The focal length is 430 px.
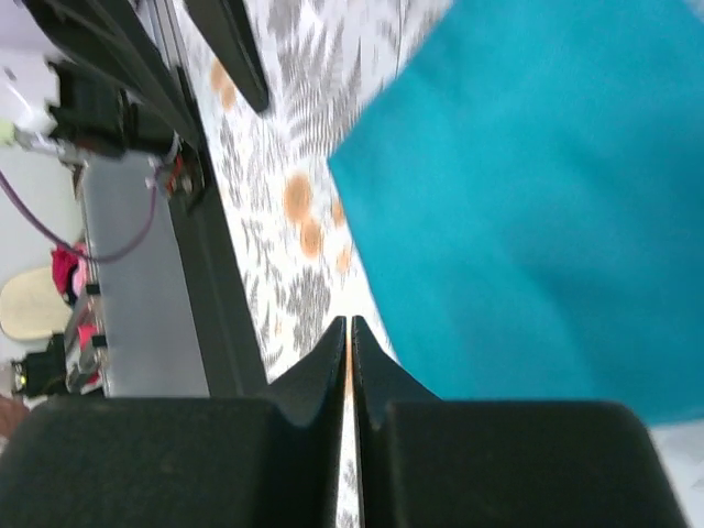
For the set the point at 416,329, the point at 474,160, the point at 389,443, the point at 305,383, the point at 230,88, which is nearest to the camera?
the point at 389,443

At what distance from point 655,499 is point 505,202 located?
193mm

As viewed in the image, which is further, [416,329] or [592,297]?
[416,329]

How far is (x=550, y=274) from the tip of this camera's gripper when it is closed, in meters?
0.102

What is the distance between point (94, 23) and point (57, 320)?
2.240m

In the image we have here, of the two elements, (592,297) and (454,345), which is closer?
(592,297)

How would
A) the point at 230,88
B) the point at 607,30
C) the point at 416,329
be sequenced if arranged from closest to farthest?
the point at 607,30
the point at 416,329
the point at 230,88

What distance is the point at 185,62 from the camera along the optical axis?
544 millimetres

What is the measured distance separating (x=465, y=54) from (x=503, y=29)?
22 millimetres

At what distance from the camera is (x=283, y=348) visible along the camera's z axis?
0.382 metres

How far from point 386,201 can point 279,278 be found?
0.154 meters

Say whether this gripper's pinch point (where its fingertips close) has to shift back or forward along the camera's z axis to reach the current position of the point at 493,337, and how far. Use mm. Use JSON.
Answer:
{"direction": "forward", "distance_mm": 66}

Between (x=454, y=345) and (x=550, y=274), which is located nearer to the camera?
(x=550, y=274)

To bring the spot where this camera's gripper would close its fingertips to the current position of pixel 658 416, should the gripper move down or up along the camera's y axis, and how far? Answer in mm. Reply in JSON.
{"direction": "down", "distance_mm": 38}

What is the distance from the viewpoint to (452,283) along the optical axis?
0.760 ft

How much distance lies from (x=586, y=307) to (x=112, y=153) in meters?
0.492

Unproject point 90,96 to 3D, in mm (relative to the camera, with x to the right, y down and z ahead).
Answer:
(-270, -178, 441)

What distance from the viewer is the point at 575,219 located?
0.609 feet

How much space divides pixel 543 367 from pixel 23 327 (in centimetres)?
233.1

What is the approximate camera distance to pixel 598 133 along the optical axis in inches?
7.03

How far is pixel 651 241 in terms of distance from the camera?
6.55 inches

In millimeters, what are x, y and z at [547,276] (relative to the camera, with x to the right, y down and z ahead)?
(88, 4, 195)

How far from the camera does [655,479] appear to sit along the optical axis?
3.0 cm

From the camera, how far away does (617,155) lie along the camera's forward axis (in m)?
0.174

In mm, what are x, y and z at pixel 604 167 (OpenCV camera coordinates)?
(104, -42, 177)

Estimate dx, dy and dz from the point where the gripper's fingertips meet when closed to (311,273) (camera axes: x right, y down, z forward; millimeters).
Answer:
(-32, -15, 203)

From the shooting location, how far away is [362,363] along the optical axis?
9.9 cm
